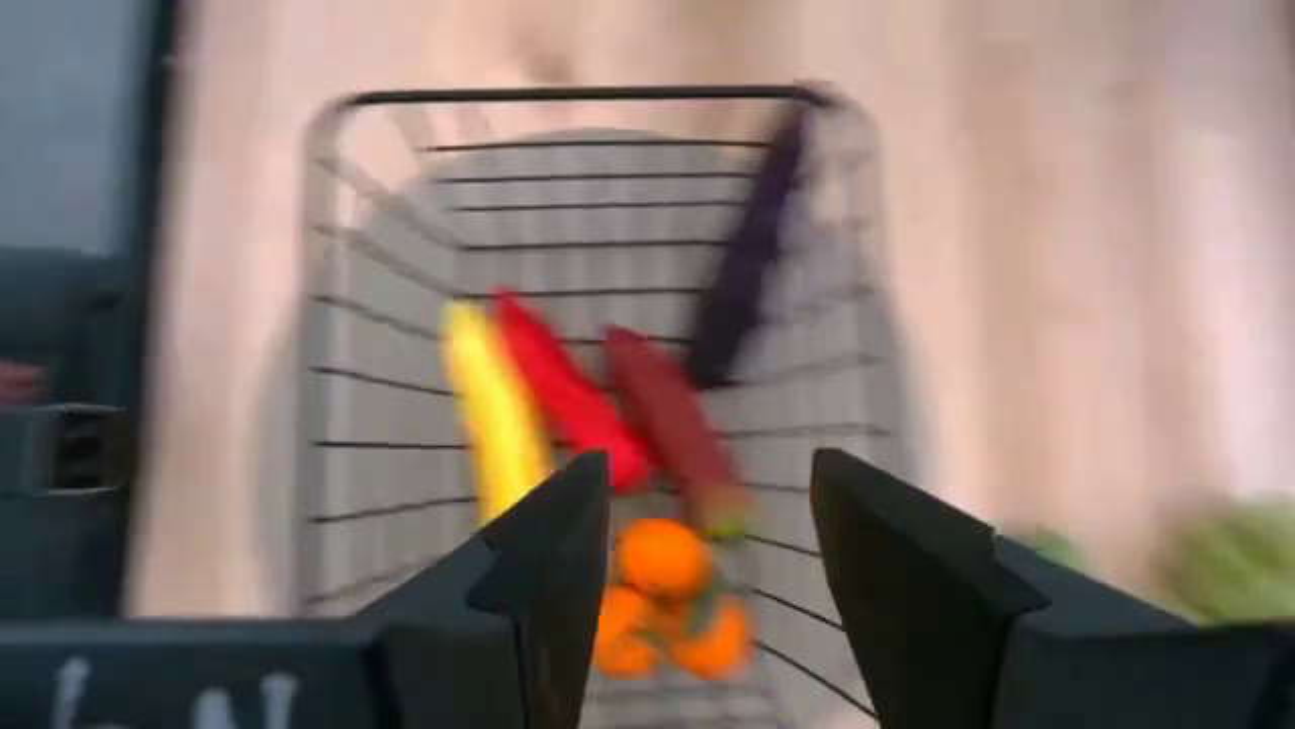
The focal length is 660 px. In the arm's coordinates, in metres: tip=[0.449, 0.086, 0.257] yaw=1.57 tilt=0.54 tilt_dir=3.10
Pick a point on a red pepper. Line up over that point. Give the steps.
Red pepper: at (577, 408)
Spot straight below the gripper: (654, 478)
Gap right in the image ≈ -0.040 m
Gap up in the image ≈ 0.035 m
Image right, in the arm's axes = (cos(yaw), sin(yaw)) = (cos(1.57), sin(1.57)) = (0.001, 1.000)
Image up, in the arm's axes = (-sin(yaw), cos(yaw)) = (-1.000, 0.001)
Move = gap right × image right + gap up × image up = -0.040 × (0.001, 1.000) + 0.035 × (-1.000, 0.001) = (-0.035, -0.040) m
Goal = tip + move = (0.449, 0.086) + (-0.035, -0.040) = (0.414, 0.046) m
Distance to move = √((-0.035)² + (-0.040)²) = 0.053 m
Lined up before moving (within 0.02 m)? 0.053 ≥ 0.02, so no
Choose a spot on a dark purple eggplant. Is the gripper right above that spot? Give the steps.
Dark purple eggplant: at (725, 314)
Spot straight below the gripper: (654, 478)
Gap right in the image ≈ 0.032 m
Gap up in the image ≈ 0.078 m
Image right, in the arm's axes = (cos(yaw), sin(yaw)) = (cos(1.57), sin(1.57)) = (0.001, 1.000)
Image up, in the arm's axes = (-sin(yaw), cos(yaw)) = (-1.000, 0.001)
Move = gap right × image right + gap up × image up = 0.032 × (0.001, 1.000) + 0.078 × (-1.000, 0.001) = (-0.078, 0.032) m
Goal = tip + move = (0.449, 0.086) + (-0.078, 0.032) = (0.371, 0.118) m
Distance to move = √((-0.078)² + 0.032²) = 0.084 m
Lined up (within 0.02 m)? 0.084 ≥ 0.02, so no
